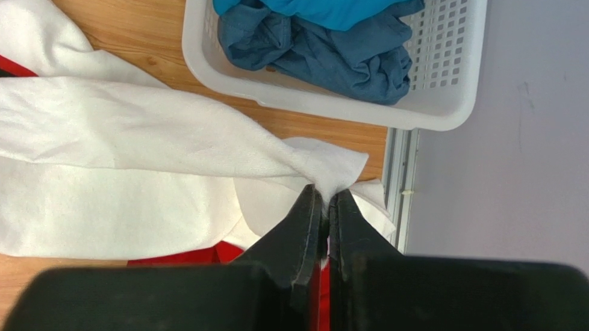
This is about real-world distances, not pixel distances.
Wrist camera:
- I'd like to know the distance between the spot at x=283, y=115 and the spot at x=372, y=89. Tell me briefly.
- Somewhere around 0.115 m.
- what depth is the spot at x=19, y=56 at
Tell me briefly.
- 0.337 m.
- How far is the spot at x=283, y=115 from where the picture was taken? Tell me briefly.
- That's 0.417 m.
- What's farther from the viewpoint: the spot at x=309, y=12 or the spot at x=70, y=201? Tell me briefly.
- The spot at x=70, y=201 is further away.
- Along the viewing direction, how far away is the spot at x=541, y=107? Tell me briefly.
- I'd estimate 0.323 m.
